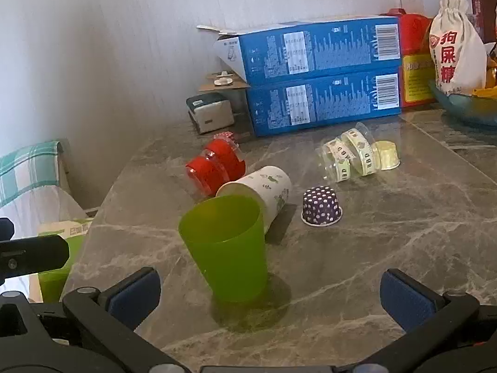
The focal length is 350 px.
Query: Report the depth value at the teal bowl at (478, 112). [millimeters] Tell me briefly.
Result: Looking through the camera, the teal bowl at (478, 112) is about 495 mm away.
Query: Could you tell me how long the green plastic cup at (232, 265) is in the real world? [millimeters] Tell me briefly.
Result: Judging from the image, the green plastic cup at (232, 265) is about 99 mm long.
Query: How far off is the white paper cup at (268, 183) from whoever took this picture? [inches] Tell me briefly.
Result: The depth of the white paper cup at (268, 183) is 15 in.
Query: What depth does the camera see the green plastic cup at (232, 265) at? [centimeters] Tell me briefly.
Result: The range from the camera to the green plastic cup at (232, 265) is 28 cm.
